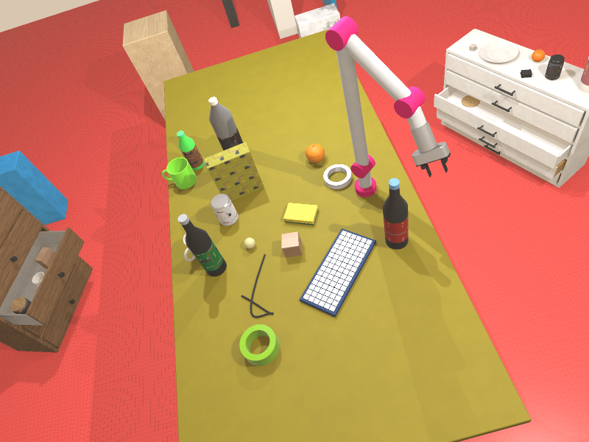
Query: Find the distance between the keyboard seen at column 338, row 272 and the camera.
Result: Approx. 147 cm.
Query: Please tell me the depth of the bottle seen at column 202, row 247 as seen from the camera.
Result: Approx. 144 cm.
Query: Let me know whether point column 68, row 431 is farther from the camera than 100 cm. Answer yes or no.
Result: Yes.
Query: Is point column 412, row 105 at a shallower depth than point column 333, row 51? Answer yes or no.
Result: Yes.
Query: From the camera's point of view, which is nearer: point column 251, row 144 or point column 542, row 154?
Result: Point column 251, row 144.
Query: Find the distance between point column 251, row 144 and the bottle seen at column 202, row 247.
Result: Approx. 66 cm.
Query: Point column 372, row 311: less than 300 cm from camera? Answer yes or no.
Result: Yes.
